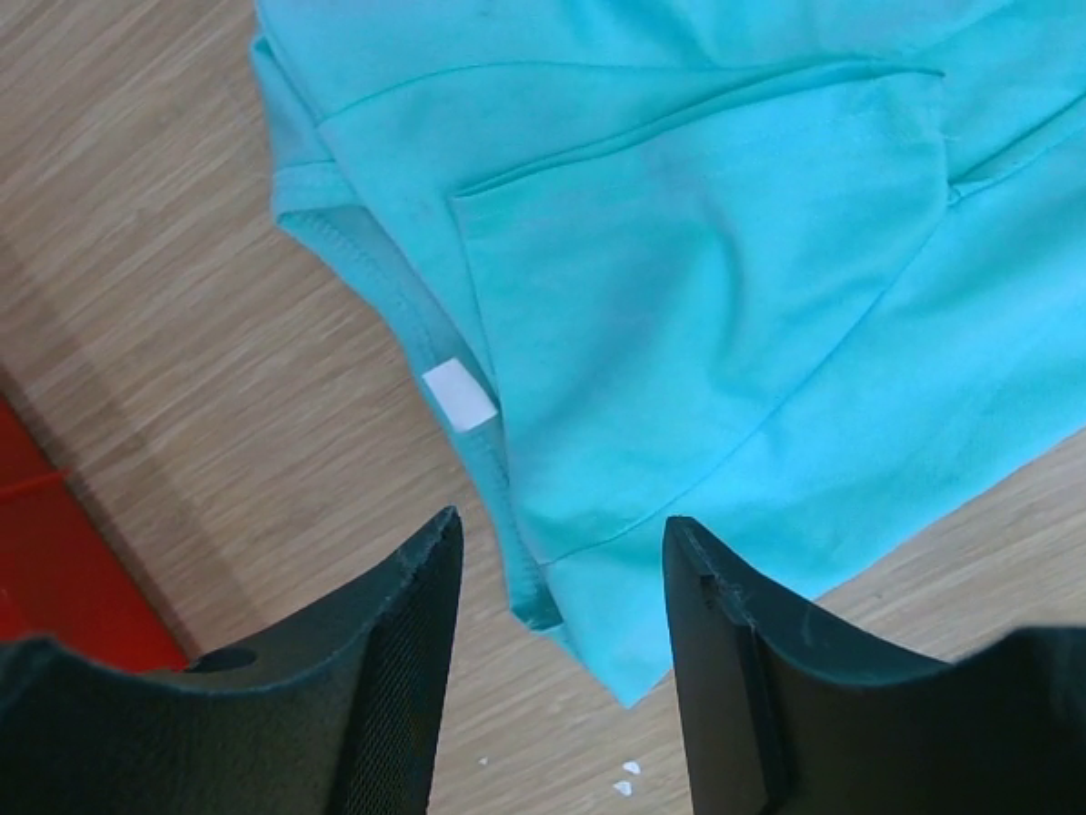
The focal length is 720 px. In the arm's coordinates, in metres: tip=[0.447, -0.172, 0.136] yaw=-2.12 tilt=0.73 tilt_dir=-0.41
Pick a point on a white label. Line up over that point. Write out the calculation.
White label: pixel (462, 399)
Going straight down, the gripper lands at: (607, 448)
Offset right in the picture ≈ -0.052 m
Offset up in the picture ≈ 0.016 m
Picture right, in the arm's axes = (cos(yaw), sin(yaw)) = (cos(-2.12), sin(-2.12)) = (-0.522, -0.853)
Picture up, in the arm's axes = (-sin(yaw), cos(yaw)) = (0.853, -0.522)
Move = offset right · picture right + offset up · picture up = -0.052 · (-0.522, -0.853) + 0.016 · (0.853, -0.522) = (0.041, 0.036) m
New position = tip + move = (0.447, -0.172) + (0.041, 0.036) = (0.488, -0.136) m
Distance to move = √(0.041² + 0.036²) = 0.055 m
Already lined up (within 0.02 m)? 0.055 ≥ 0.02, so no
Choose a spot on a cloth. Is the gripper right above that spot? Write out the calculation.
Cloth: pixel (777, 271)
Going straight down, the gripper lands at: (607, 448)
Offset right in the picture ≈ 0.056 m
Offset up in the picture ≈ 0.059 m
Picture right, in the arm's axes = (cos(yaw), sin(yaw)) = (cos(-2.12), sin(-2.12)) = (-0.522, -0.853)
Picture up, in the arm's axes = (-sin(yaw), cos(yaw)) = (0.853, -0.522)
Move = offset right · picture right + offset up · picture up = 0.056 · (-0.522, -0.853) + 0.059 · (0.853, -0.522) = (0.021, -0.079) m
New position = tip + move = (0.447, -0.172) + (0.021, -0.079) = (0.468, -0.251) m
Distance to move = √(0.021² + (-0.079)²) = 0.082 m
Lined up (within 0.02 m)? 0.082 ≥ 0.02, so no
